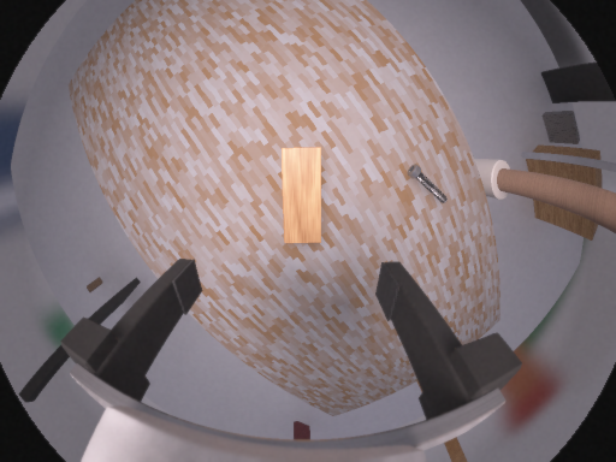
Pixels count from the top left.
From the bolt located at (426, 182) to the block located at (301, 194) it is 21.4 cm.
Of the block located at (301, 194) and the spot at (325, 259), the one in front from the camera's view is the block located at (301, 194).
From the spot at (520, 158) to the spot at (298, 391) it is 238.8 cm.
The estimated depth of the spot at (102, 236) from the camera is 123.9 cm.
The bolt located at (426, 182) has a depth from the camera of 30.9 cm.
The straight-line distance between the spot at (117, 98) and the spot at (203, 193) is 33.9 cm.
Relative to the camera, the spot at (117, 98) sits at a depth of 25.0 cm.
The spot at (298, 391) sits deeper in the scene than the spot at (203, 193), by 16.8 cm.
